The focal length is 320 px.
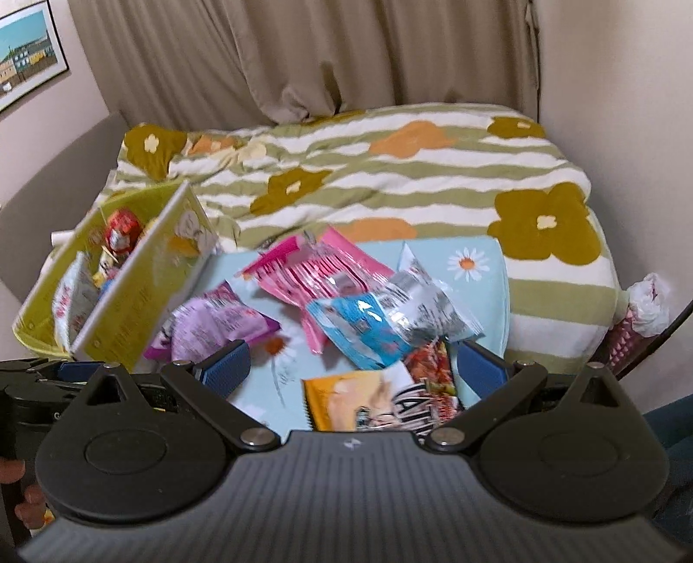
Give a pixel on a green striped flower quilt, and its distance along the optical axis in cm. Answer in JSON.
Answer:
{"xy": [390, 173], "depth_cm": 87.2}

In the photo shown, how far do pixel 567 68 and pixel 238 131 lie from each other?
147.2 centimetres

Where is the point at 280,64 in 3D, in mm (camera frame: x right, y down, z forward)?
(-305, -894, 1184)

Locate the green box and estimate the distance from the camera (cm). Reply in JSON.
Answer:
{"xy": [121, 303], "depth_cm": 29.7}

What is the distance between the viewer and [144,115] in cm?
139.4

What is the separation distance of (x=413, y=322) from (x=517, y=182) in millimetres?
681

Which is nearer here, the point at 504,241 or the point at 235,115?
the point at 504,241

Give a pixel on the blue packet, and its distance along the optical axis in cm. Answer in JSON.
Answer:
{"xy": [368, 325], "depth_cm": 26.3}

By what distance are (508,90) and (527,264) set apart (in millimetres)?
1055

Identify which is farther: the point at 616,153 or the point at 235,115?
the point at 235,115

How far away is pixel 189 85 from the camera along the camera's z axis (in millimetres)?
1308

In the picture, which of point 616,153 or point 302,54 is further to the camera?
point 302,54

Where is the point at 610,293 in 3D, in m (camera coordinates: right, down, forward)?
(0.518, 0.050, 0.489)

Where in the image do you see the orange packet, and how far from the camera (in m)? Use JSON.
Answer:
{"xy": [355, 399], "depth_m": 0.229}

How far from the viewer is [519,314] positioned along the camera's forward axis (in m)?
0.537

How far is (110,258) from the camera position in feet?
1.381

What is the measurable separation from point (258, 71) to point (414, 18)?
70.0 centimetres

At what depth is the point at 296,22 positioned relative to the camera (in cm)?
103.8

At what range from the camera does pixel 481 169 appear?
0.817 m

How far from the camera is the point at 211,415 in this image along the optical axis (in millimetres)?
65

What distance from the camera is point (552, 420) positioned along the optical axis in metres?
0.055
